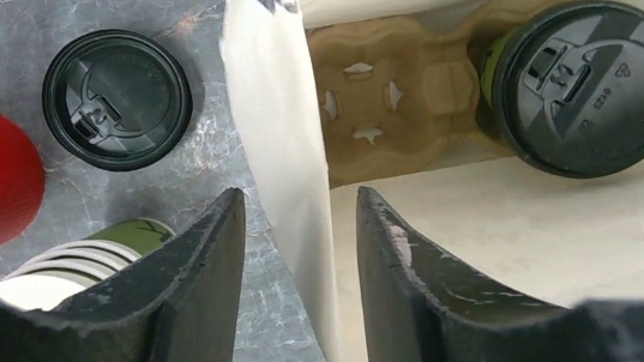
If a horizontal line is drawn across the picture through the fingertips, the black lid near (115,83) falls above it.
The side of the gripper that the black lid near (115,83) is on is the left.
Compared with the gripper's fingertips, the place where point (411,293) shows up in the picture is lower.
